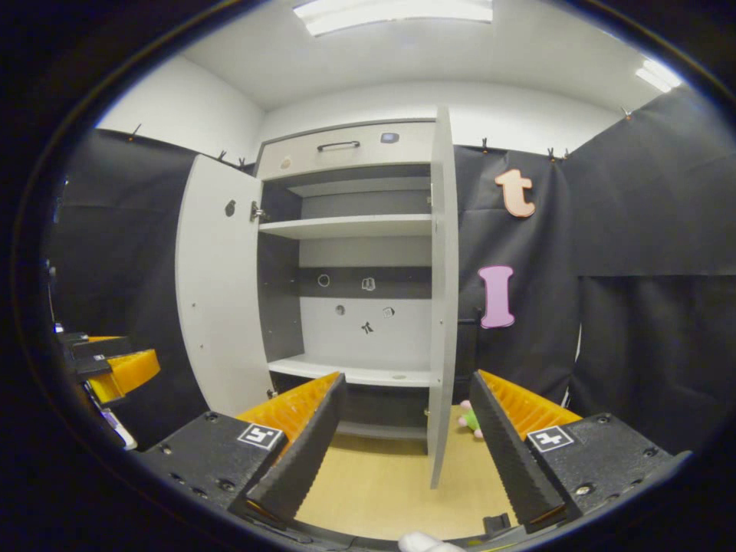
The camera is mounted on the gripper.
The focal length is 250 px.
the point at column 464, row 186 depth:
105 cm
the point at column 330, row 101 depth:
142 cm
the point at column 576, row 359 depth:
85 cm
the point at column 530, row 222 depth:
95 cm
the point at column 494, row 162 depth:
104 cm
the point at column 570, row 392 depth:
84 cm
